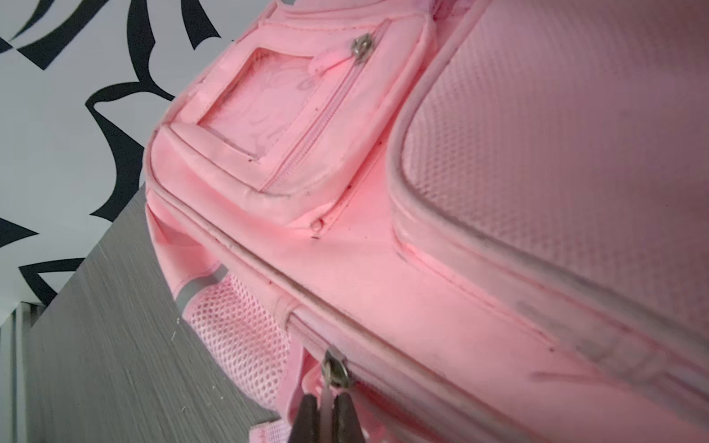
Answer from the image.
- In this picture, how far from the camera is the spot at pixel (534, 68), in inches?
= 3.6
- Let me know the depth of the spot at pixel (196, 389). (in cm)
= 20.0
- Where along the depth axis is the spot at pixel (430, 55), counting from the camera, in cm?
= 12.5
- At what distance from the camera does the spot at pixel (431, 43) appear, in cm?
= 12.2
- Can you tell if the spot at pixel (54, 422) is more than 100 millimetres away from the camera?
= Yes.
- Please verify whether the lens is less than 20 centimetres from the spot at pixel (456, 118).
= Yes.
